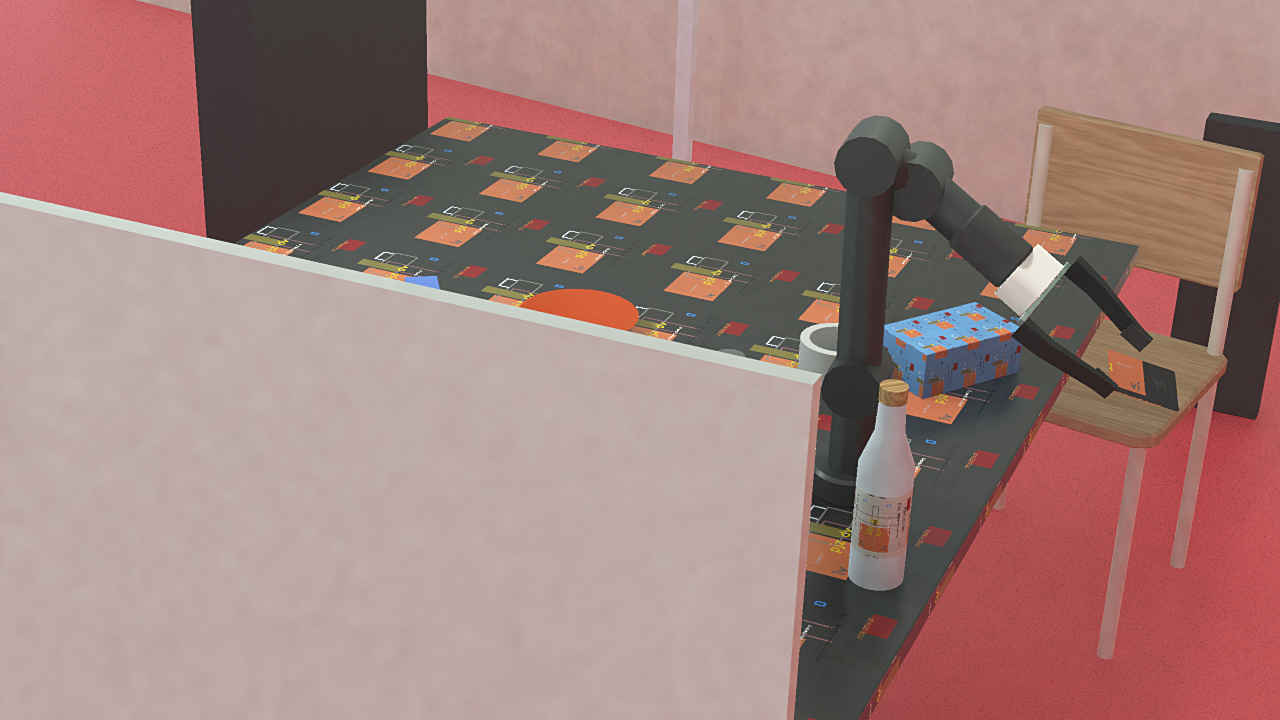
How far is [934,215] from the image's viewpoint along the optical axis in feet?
7.15

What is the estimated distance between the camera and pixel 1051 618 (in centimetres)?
372.8

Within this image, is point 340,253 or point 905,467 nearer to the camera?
point 905,467

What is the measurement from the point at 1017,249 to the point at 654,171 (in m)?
1.18

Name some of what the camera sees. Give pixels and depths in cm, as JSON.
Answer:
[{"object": "box", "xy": [952, 349], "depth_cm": 255.4}]

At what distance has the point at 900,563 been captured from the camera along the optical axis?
214.8 centimetres

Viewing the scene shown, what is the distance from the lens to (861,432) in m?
2.28

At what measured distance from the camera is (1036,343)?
2135 millimetres

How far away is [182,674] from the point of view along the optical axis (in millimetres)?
1934

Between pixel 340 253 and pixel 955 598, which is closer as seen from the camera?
pixel 340 253

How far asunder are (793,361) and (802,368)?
50 millimetres

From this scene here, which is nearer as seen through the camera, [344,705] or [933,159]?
[344,705]

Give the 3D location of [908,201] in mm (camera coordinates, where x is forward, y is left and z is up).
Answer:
(2173, -291, 172)

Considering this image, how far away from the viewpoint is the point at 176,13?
6990 mm

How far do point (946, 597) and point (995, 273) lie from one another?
171.2cm

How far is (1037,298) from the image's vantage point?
2.15 m

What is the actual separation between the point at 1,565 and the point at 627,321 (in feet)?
3.23

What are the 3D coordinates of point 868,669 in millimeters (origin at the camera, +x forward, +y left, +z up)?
(2019, -230, -311)
